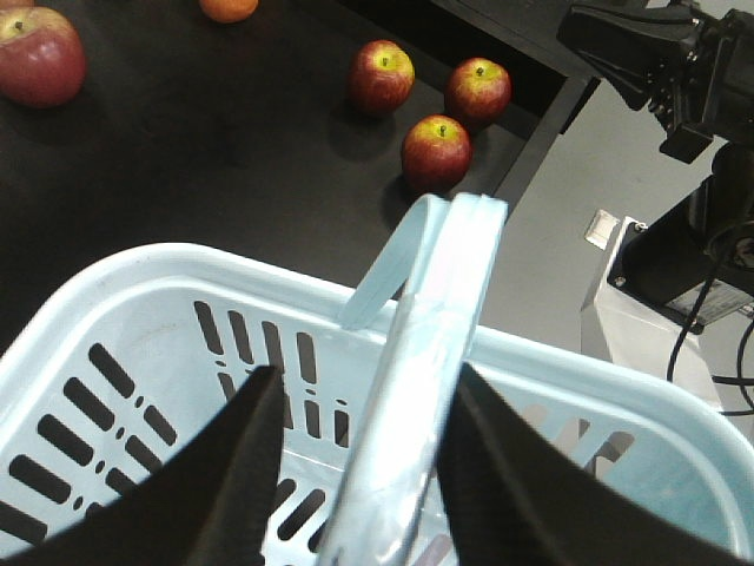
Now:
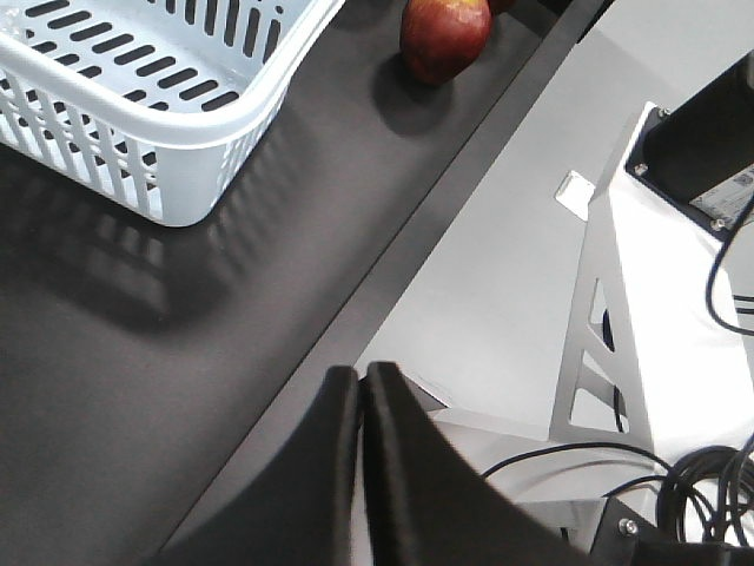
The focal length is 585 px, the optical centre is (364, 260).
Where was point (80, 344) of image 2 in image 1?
hidden
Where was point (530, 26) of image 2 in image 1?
[515, 132]
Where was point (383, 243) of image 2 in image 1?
hidden
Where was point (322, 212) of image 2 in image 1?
hidden
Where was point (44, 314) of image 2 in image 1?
hidden
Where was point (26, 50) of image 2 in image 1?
[132, 267]
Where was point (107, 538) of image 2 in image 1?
out of view
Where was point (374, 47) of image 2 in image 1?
[381, 172]
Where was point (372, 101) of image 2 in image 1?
[383, 219]
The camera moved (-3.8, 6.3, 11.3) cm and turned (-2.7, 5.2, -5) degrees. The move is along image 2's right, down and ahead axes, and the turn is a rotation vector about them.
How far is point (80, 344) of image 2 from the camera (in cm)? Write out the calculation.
In image 1: hidden, so can't triangulate
Depth by eye ≈ 35.1 cm
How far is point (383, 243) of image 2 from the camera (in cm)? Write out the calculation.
In image 1: hidden, so can't triangulate
Depth by eye ≈ 44.4 cm
